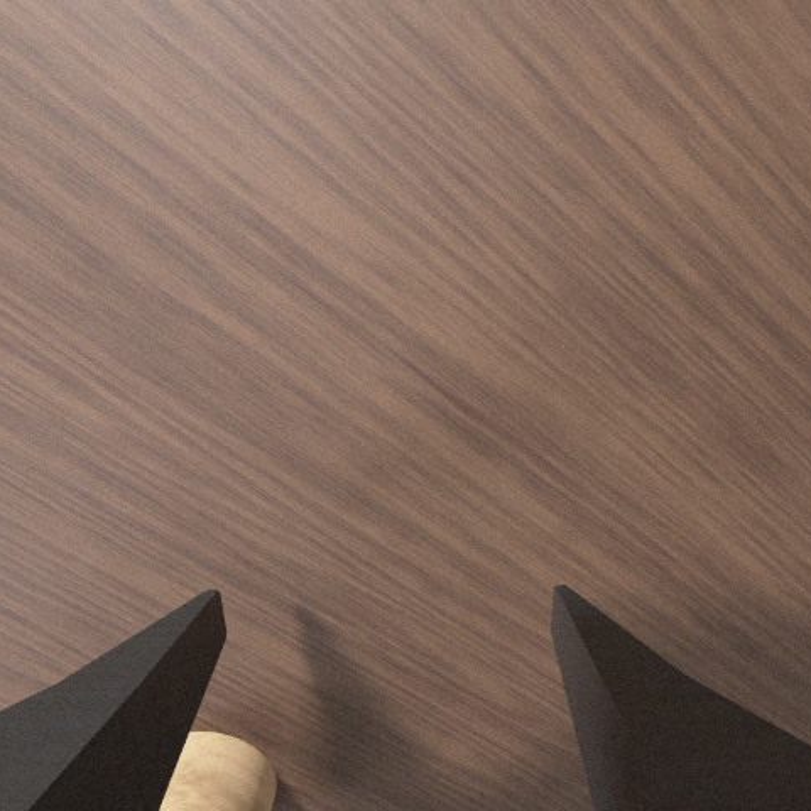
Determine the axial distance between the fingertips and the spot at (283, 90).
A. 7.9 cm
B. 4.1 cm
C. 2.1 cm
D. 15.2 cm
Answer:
C.
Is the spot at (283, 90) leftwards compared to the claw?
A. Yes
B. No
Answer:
A.
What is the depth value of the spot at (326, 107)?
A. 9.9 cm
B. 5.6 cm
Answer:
A.
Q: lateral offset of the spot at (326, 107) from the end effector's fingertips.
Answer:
Left: 1.1 cm.
